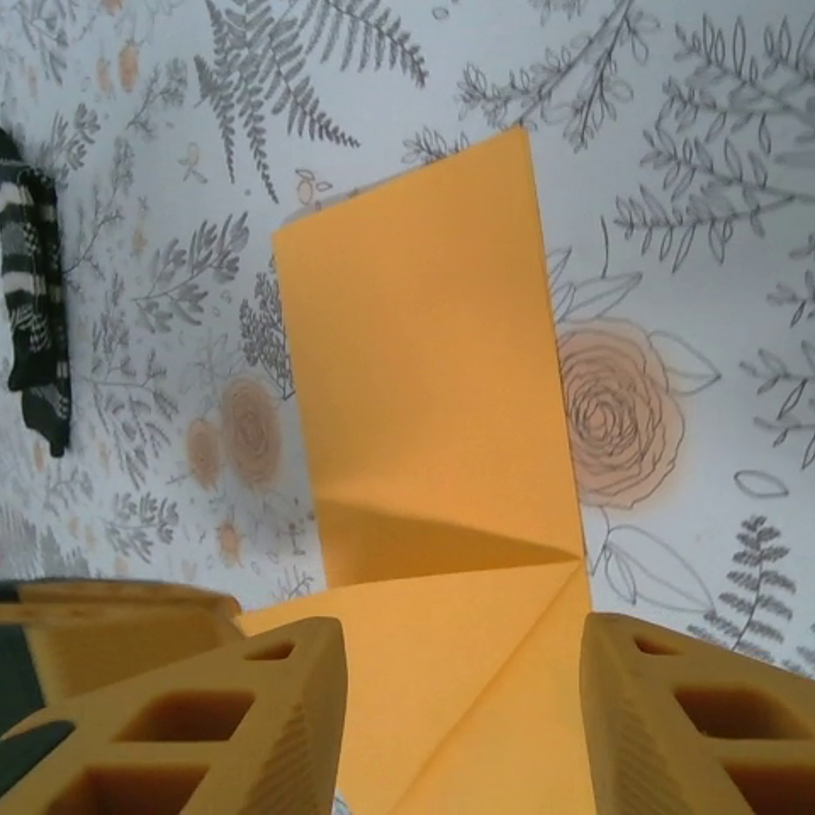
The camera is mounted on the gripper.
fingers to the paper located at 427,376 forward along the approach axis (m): 0.09
